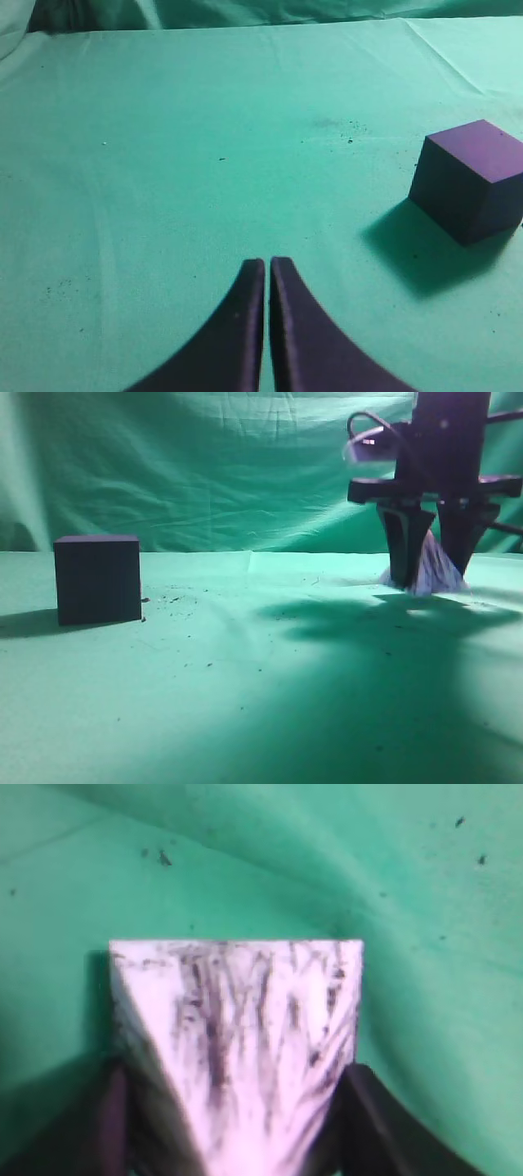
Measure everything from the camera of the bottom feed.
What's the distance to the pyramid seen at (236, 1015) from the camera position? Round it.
It's 11 centimeters away.

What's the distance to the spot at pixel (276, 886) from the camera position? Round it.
It's 14 centimeters away.

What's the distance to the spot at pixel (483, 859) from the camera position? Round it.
It's 14 centimeters away.

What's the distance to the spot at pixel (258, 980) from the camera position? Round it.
It's 11 centimeters away.

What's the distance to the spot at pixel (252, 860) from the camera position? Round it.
It's 13 centimeters away.

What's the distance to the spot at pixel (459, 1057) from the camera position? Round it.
It's 15 centimeters away.

